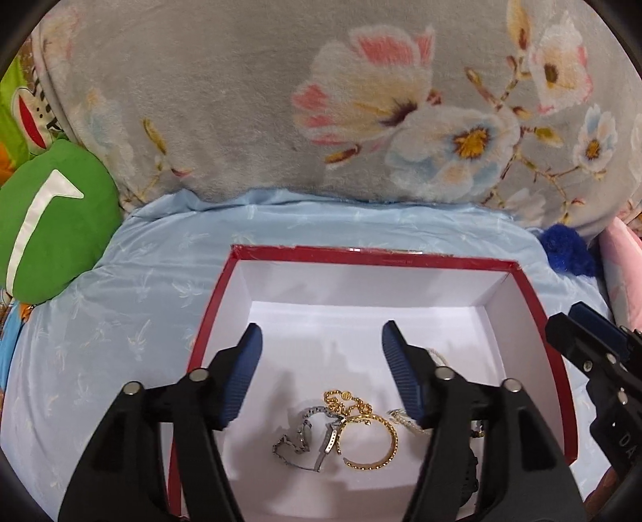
The pale blue bed sheet located at column 120, row 304 has a depth from the camera of 26.4 centimeters.
Measured from the camera, the point at column 169, row 171 is 33.4 centimeters away.
As for the point at column 375, row 394 and the point at column 186, row 285, the farther away is the point at column 186, row 285.
The point at column 322, row 340 appears at a camera distance of 25.8 centimeters.
Looking at the point at column 248, row 303 and the point at column 387, row 378, what sits nearer the lens is the point at column 387, row 378.
